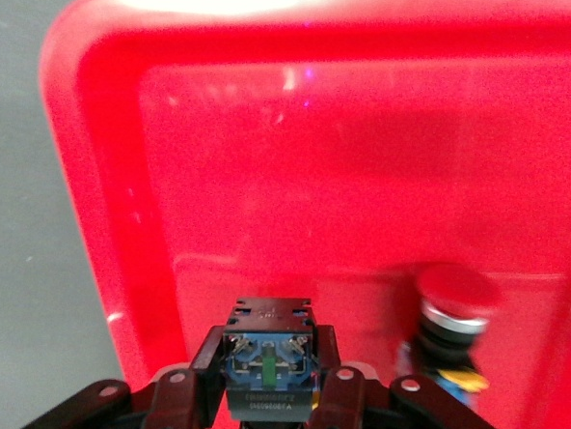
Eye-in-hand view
Can you tell how far point (271, 257) is from the camera?
Somewhere near 19.2 centimetres.
What's the distance from my viewpoint to point (157, 271)?
That's 19.3 centimetres.
Find the depth of point (82, 143).
15.0 centimetres, roughly.
quick q: point (397, 396) farther from cam than point (249, 328)? Yes or no?
No.
